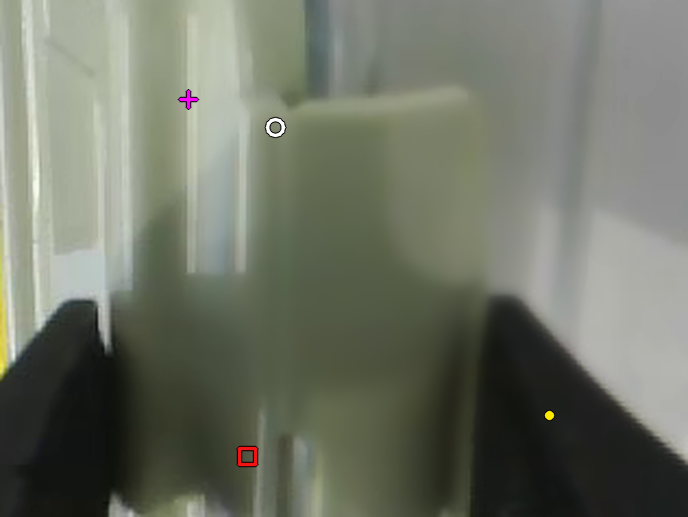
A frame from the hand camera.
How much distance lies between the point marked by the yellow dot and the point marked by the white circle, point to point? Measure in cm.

approx. 3.4 cm

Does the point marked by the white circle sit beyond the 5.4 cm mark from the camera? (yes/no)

yes

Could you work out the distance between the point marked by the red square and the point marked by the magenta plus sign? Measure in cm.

approx. 3.3 cm

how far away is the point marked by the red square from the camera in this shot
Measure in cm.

approx. 10.1 cm

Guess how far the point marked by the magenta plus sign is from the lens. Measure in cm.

approx. 9.8 cm

